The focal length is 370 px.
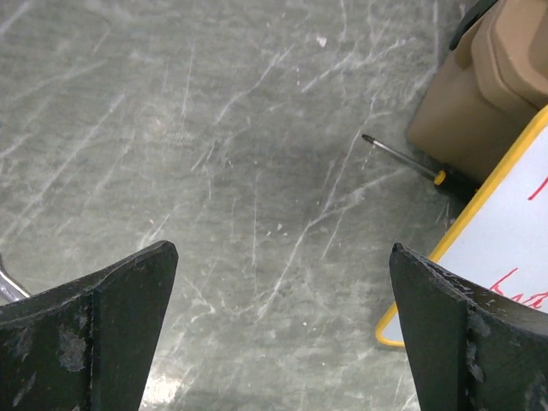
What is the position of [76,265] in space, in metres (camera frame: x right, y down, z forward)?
(-0.182, 0.055, 0.351)

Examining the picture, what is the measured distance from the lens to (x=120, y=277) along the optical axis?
10.5cm

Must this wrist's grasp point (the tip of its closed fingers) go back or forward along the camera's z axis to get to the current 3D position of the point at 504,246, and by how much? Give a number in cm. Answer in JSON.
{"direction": "forward", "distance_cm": 10.9}

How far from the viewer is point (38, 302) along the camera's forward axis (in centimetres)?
8.8

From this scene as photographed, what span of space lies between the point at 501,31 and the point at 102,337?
0.294m

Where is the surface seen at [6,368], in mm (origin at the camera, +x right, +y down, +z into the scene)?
(-46, 28, 65)

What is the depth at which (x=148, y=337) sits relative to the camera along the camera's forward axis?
12.4 centimetres

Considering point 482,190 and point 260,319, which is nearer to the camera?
point 482,190

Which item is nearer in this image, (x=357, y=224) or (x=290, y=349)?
(x=290, y=349)

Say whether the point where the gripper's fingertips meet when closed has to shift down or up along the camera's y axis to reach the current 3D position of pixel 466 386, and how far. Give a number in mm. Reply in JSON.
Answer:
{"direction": "down", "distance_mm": 22}

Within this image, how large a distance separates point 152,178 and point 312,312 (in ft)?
0.689

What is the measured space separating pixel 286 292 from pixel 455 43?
0.935 ft

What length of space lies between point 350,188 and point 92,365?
1.123 feet

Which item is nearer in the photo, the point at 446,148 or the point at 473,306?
the point at 473,306

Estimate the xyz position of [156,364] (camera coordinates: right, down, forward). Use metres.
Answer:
(-0.109, 0.148, 0.348)

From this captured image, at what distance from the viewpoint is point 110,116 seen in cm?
37.6

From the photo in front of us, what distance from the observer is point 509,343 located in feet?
0.205

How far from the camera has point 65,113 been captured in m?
0.370

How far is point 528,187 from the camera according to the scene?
0.220 metres

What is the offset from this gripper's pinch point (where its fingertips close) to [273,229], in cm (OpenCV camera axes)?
(-0.3, 0.7, 23.4)

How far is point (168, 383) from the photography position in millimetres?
347

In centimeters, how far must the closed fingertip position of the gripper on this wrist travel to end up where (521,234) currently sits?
19.9

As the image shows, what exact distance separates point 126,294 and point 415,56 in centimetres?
44.9

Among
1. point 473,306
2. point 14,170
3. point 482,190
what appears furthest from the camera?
point 14,170

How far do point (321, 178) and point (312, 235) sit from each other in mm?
63

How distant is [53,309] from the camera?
8.1 centimetres

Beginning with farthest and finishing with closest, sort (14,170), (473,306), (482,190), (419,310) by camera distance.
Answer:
(14,170)
(482,190)
(419,310)
(473,306)
